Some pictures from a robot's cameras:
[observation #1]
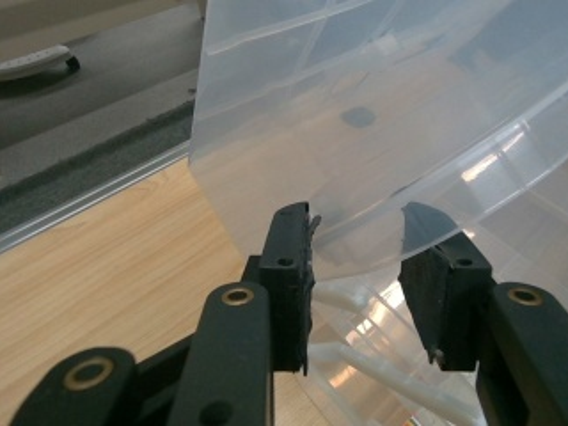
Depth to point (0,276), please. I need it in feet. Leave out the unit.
1.2
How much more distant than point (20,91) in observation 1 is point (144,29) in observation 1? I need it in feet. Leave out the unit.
1.0
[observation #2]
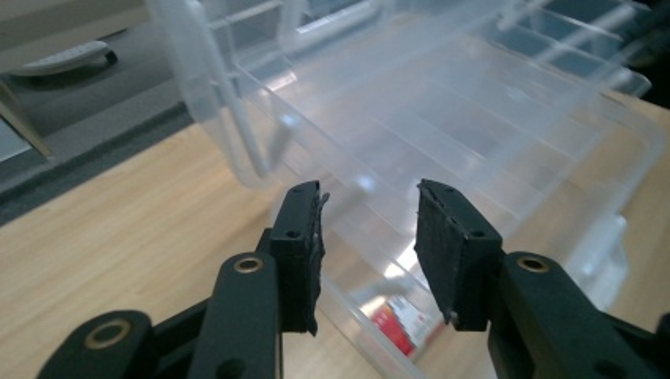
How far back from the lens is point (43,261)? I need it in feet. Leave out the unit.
1.1
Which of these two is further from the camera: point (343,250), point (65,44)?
point (65,44)
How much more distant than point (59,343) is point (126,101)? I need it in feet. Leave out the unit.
3.7
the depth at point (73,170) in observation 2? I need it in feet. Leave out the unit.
3.9
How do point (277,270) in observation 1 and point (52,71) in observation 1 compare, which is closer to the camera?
point (277,270) in observation 1
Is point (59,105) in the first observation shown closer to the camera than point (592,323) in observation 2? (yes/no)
No
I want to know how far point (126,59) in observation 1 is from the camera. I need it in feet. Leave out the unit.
5.6
